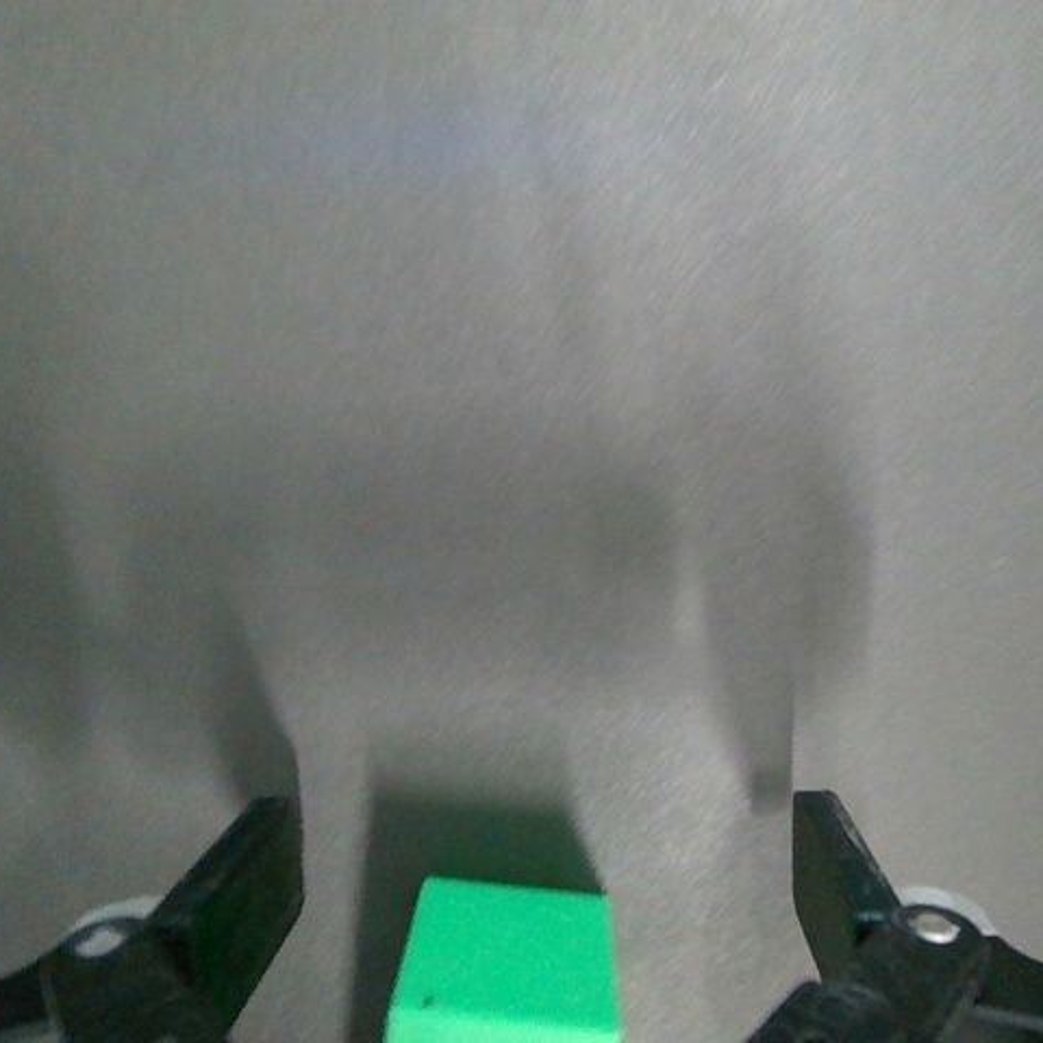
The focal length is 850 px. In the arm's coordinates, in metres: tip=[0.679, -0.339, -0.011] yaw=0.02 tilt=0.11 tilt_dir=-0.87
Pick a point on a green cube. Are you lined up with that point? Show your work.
Green cube: pixel (511, 957)
Going straight down, the gripper lands at: (549, 849)
Gap right in the image ≈ -0.007 m
Gap up in the image ≈ -0.002 m
Image right, in the arm's axes = (cos(yaw), sin(yaw)) = (cos(0.02), sin(0.02)) = (1.000, 0.020)
Image up, in the arm's axes = (-sin(yaw), cos(yaw)) = (-0.020, 1.000)
Move = gap right · image right + gap up · image up = -0.007 · (1.000, 0.020) + (-0.002) · (-0.020, 1.000) = (-0.007, -0.002) m
Target = tip + move = (0.679, -0.339) + (-0.007, -0.002) = (0.672, -0.341) m
Distance to move = √((-0.007)² + (-0.002)²) = 0.007 m
Lined up (within 0.02 m)? 0.007 < 0.02, so yes
